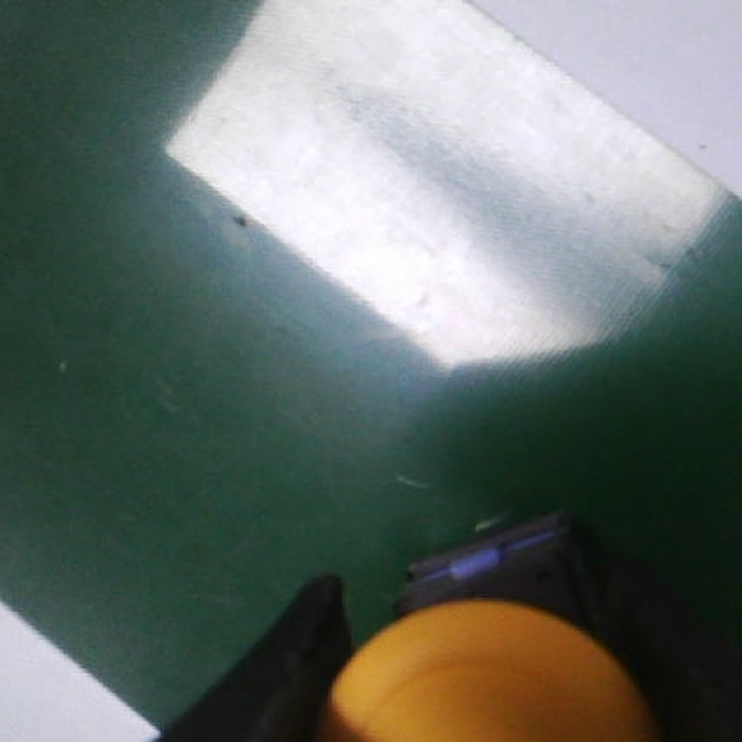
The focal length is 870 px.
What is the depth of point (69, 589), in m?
0.171
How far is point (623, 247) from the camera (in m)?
0.160
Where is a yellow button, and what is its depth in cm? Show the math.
Location: (482, 723)
Edges: (321, 723), (652, 723)
Size in pixels = 652 − 321 = 331 px
Physical size ≈ 3.5 cm
Depth = focal length × physical size / size in pixels = 870 × 3.5 / 331 = 9.2 cm
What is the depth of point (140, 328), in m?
0.169
